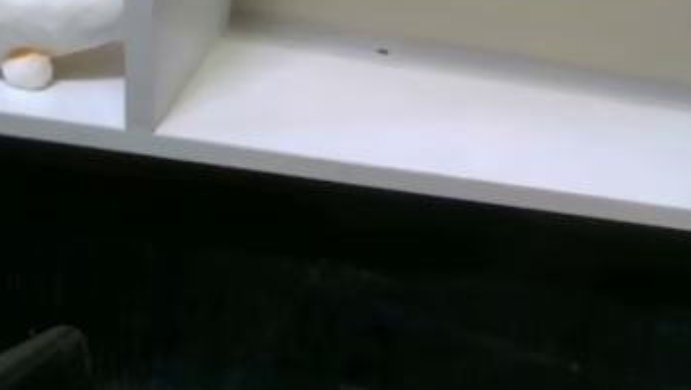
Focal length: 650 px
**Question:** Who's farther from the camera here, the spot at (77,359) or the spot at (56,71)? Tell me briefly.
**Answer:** Looks like the spot at (56,71).

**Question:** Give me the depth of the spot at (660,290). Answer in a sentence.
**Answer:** I'd estimate 40.1 cm.

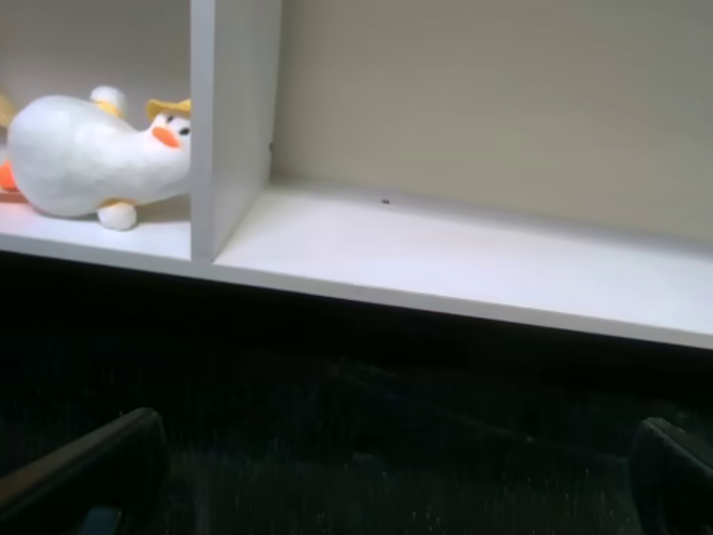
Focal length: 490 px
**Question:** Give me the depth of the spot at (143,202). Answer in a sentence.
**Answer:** I'd estimate 34.3 cm.

